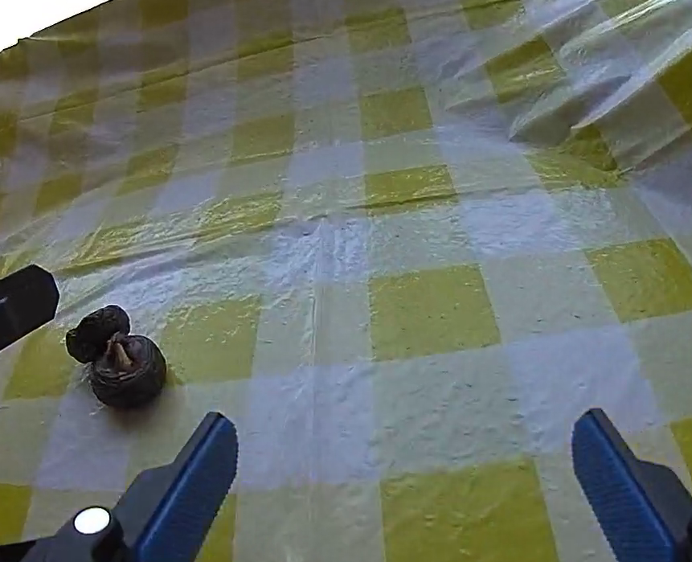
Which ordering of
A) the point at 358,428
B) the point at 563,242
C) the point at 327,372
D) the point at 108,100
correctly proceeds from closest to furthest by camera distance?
1. the point at 358,428
2. the point at 327,372
3. the point at 563,242
4. the point at 108,100

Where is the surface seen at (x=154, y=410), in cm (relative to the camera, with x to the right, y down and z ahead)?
(-9.2, 6.0, 21.7)

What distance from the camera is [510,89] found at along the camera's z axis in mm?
356

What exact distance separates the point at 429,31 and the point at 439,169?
186 millimetres

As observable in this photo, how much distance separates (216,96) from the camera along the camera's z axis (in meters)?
0.452

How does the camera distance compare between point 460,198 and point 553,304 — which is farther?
point 460,198

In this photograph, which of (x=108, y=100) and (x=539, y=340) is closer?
(x=539, y=340)

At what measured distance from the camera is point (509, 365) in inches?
7.76

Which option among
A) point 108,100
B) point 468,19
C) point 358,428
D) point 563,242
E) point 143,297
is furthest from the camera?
point 108,100

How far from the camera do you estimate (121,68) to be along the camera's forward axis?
1.581 feet

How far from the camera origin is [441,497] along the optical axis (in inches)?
6.33

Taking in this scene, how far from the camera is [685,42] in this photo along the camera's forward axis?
243 millimetres

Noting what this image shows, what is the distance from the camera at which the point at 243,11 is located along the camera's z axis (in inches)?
18.38

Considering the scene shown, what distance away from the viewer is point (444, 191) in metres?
0.305

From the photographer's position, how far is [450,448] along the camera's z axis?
17.5 centimetres

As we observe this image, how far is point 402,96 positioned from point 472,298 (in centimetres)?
23.9

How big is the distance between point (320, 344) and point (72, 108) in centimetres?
44.7

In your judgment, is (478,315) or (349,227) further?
(349,227)

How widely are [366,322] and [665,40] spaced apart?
0.279 metres

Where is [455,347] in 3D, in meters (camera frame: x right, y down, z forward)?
(0.047, 0.029, 0.211)

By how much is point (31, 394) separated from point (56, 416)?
0.108 ft

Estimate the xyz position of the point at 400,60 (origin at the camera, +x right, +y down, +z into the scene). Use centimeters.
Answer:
(4.6, -20.0, 41.8)

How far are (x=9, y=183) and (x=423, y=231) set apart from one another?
18.45 inches
